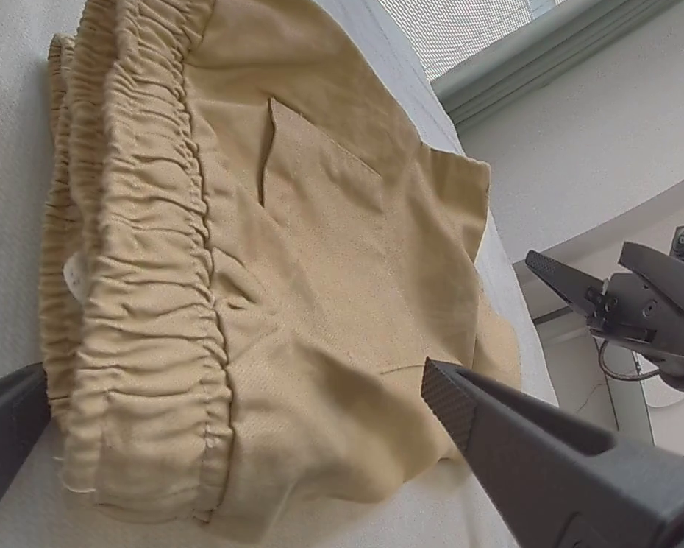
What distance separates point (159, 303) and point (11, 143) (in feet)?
0.25

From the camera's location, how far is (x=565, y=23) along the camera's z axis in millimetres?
1404

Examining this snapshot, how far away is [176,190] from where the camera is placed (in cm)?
7.8

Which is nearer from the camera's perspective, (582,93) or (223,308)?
(223,308)

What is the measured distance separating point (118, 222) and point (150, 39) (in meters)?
0.05

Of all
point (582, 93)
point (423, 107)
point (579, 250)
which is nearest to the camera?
point (423, 107)

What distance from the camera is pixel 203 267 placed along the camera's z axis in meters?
0.08

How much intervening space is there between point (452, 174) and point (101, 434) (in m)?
0.32

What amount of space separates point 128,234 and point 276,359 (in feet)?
0.16

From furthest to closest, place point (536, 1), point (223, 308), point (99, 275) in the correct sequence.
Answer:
point (536, 1), point (223, 308), point (99, 275)

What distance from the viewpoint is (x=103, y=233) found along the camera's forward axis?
2.52 inches

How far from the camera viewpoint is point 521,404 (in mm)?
80

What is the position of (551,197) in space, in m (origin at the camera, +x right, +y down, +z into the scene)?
(1.042, -0.325, 1.804)

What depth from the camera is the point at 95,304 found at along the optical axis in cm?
6.2

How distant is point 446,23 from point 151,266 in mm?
1757

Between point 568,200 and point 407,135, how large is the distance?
6.097 feet

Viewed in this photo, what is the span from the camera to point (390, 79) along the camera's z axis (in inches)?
23.21

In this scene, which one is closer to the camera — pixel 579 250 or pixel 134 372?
pixel 134 372

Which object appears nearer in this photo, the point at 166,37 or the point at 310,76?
the point at 166,37

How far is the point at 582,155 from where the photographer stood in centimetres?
171.7

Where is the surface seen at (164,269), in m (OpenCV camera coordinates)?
(-0.036, 0.000, 0.073)

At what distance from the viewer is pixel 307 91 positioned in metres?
0.17

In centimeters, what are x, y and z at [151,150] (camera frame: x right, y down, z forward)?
(-4.1, -2.6, 7.3)
